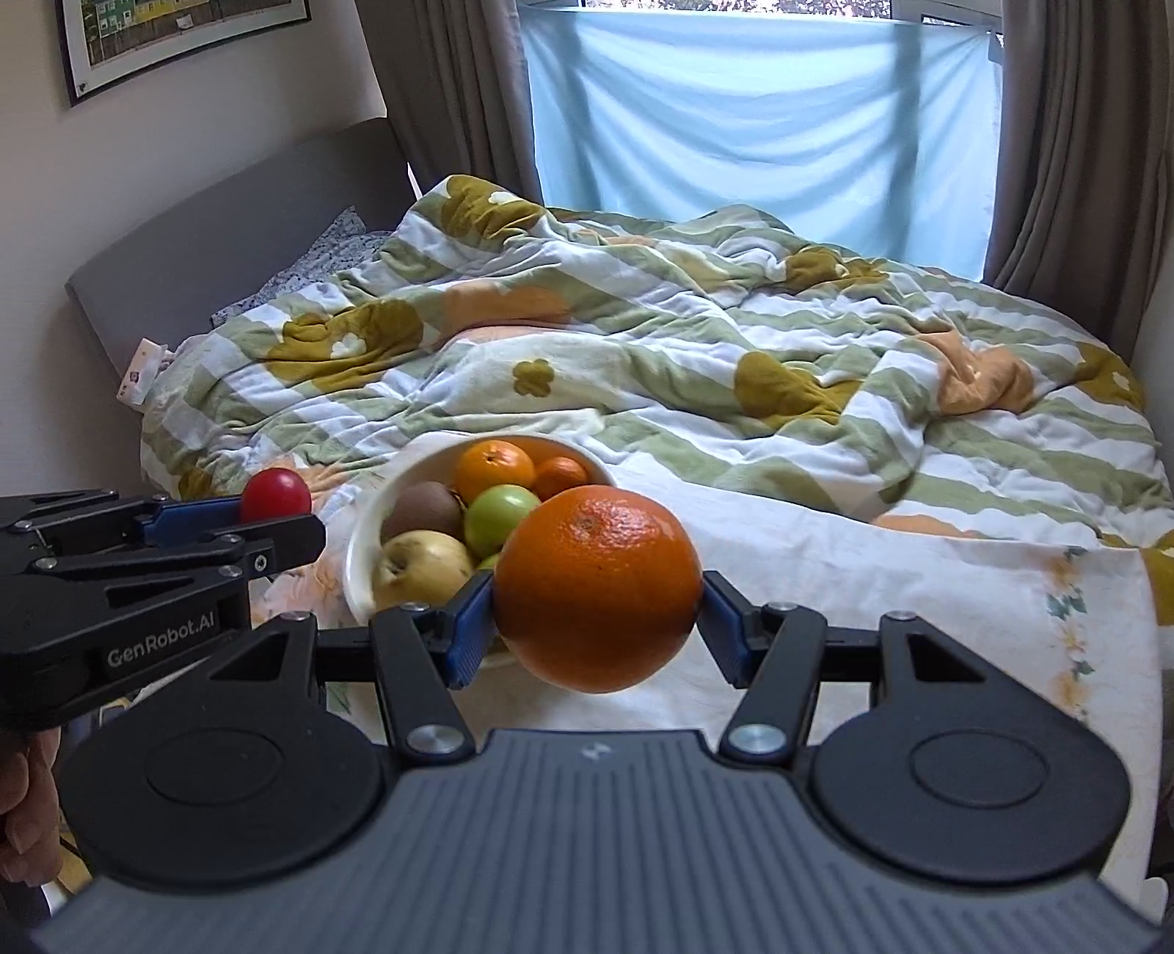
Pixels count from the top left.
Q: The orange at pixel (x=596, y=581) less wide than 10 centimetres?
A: yes
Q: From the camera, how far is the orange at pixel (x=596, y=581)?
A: 11.4 centimetres
